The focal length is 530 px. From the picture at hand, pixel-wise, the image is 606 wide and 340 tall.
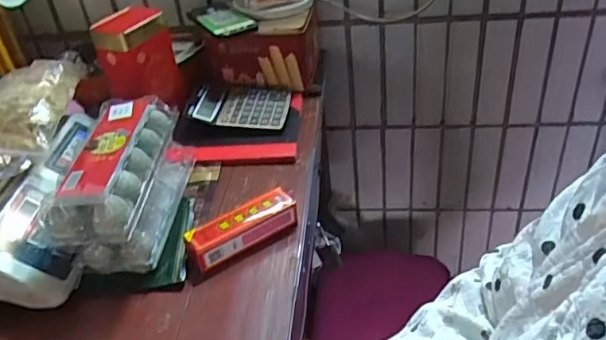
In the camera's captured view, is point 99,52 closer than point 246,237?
No

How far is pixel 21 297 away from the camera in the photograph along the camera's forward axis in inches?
21.80

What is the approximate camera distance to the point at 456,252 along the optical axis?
1113 mm

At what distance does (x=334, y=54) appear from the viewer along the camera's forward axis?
2.688 ft

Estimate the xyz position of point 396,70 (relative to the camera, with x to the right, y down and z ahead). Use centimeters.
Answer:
(14.9, -15.9, 84.4)

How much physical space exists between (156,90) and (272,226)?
284 mm

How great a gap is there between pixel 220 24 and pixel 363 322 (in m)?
0.578

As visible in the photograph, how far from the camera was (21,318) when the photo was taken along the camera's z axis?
55.9cm

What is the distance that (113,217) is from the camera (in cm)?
52.3

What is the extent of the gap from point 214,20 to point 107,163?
0.898ft

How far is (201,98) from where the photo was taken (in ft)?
2.494

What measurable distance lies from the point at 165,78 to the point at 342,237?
0.462m

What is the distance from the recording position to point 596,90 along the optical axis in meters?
0.918

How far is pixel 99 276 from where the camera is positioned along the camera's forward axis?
1.909 feet

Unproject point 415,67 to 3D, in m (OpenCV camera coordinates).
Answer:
(0.182, -0.167, 0.857)

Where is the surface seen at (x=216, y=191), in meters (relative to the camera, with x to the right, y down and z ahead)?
(-0.112, 0.028, 0.684)

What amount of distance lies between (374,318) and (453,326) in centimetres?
65.4

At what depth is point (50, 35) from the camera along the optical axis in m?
0.944

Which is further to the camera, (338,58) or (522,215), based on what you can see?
(522,215)

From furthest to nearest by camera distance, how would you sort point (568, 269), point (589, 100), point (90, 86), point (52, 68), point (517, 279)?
point (589, 100), point (90, 86), point (52, 68), point (517, 279), point (568, 269)

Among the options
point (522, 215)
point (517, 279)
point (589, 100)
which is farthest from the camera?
point (522, 215)

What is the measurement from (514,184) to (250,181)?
59.8cm
